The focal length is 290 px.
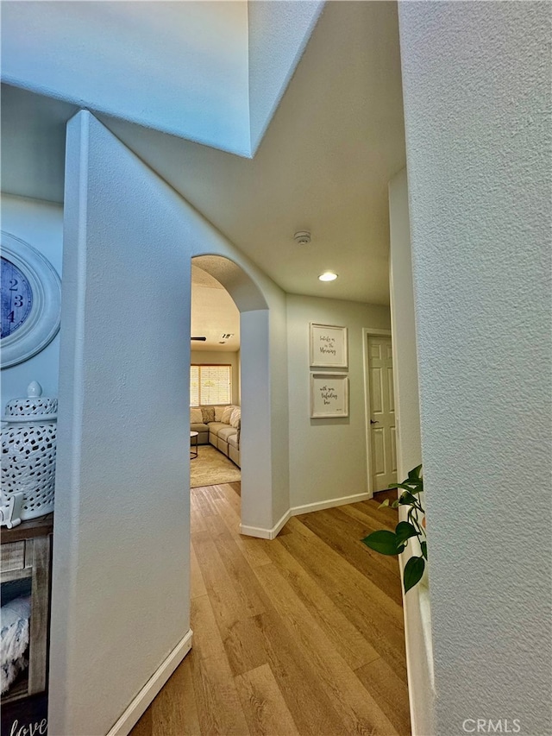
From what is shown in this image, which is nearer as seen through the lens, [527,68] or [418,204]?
[527,68]

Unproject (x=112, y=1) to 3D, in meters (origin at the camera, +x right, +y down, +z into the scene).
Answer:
(-0.61, -1.36, 1.08)

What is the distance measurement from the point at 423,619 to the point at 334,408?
2.46m

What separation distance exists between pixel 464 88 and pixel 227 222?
151 cm

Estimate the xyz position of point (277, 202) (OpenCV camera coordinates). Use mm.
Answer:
(7, -875, 1536)

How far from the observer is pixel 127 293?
1.12 m

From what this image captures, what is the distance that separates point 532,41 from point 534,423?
44 centimetres

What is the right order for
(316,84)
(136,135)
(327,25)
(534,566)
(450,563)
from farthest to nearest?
(136,135) > (316,84) > (327,25) > (450,563) > (534,566)

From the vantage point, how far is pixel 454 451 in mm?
426

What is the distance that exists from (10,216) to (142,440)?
3.94 feet

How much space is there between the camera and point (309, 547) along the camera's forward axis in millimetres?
2322

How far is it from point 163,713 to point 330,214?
2391mm

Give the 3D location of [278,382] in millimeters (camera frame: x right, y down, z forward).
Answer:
(20, 136, 2689)

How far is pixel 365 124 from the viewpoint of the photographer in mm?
1064

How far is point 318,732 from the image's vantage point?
1.07 meters

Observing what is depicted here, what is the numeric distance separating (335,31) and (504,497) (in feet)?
3.78

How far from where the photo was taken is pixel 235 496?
3.52 metres

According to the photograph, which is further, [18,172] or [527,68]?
[18,172]

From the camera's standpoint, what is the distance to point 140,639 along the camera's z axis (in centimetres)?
111

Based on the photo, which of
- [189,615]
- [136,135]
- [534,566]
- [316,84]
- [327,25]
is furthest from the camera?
[189,615]

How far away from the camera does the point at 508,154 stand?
14.2 inches

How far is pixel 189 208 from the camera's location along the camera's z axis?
61.4 inches

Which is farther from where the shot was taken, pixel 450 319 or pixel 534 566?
pixel 450 319
